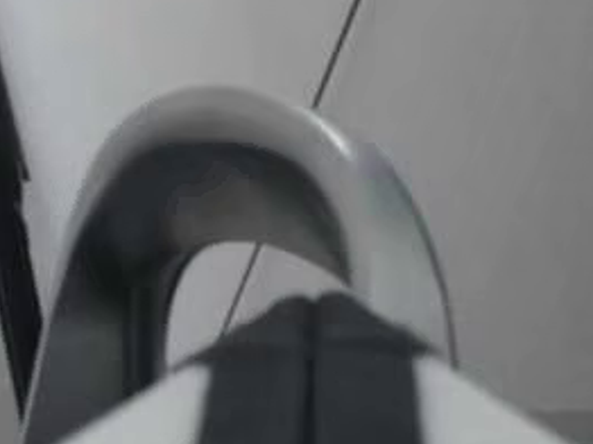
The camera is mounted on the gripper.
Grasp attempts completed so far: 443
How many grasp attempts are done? So far, 443 grasp attempts have been completed.
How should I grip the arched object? Close the fingers around its curved bar and keep the grip steady before pulling gently.
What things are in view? A curved metallic handle, a pale surface with a dark line, gripper fingers
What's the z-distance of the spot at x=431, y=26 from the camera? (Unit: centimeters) Roughly 44.5cm from the viewpoint.
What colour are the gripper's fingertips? Black or dark grey
